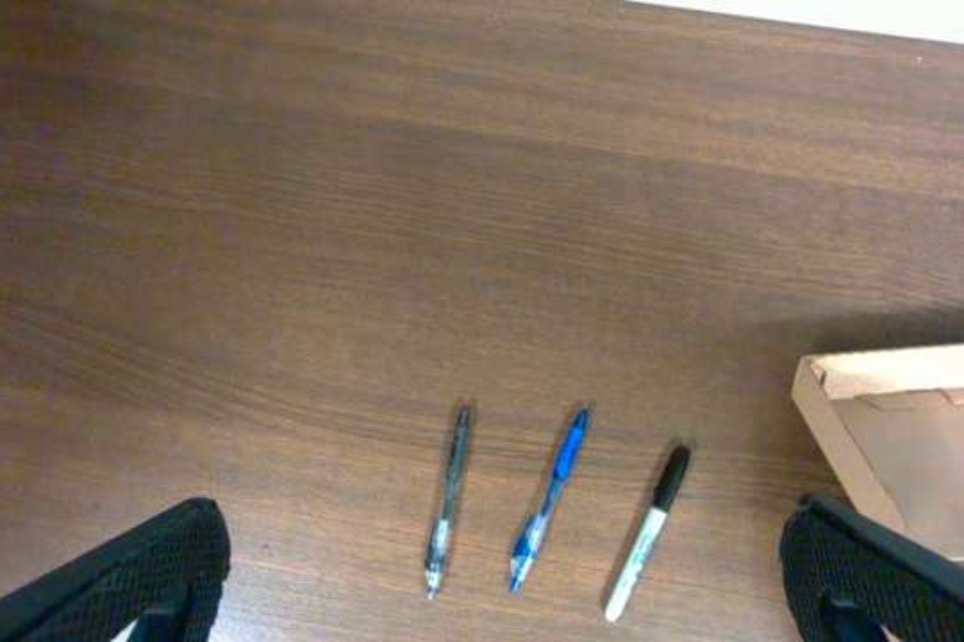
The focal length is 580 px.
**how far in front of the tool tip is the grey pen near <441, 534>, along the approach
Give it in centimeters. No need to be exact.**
25 cm

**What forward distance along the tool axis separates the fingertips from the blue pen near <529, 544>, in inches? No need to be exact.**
10 in

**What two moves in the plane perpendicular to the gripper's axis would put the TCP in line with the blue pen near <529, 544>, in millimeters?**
right by 12 mm; down by 266 mm

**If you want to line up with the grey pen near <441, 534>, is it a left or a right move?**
left

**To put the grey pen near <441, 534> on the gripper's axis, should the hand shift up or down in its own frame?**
down

